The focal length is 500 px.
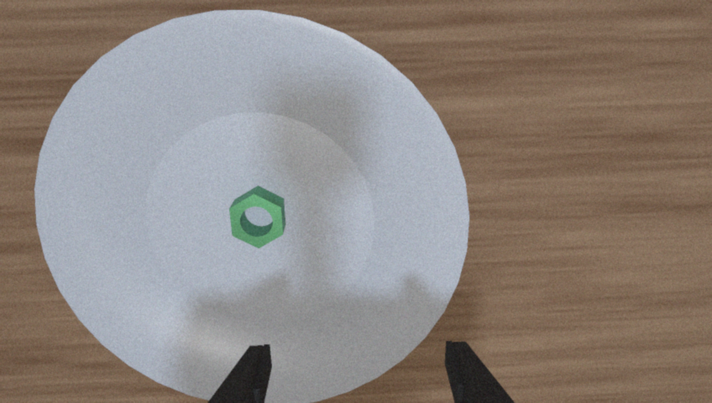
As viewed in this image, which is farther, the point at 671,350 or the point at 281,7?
the point at 671,350

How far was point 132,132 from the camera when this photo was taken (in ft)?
0.585

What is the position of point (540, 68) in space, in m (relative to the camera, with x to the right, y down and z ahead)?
(0.068, -0.049, 0.185)

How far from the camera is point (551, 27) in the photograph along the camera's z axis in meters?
0.180

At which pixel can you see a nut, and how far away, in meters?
[251,229], 0.194 meters

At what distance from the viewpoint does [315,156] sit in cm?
19.0

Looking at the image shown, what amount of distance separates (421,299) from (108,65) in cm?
14.2

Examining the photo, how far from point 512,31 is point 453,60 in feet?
0.075

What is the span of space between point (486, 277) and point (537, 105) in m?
0.075

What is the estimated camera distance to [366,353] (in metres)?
0.210

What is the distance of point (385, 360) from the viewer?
8.25 inches

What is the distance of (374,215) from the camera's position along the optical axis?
0.199m

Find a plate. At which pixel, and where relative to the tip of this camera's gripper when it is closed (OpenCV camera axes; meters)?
[221,138], offset (-0.051, -0.062, 0.059)

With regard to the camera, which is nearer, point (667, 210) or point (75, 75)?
point (75, 75)

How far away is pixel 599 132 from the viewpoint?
194 mm

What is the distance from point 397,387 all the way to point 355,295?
0.057m

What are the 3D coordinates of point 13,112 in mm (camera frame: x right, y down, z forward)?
(-127, -33, 185)

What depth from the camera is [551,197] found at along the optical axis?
0.665 ft

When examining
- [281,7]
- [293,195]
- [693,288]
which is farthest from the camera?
[693,288]
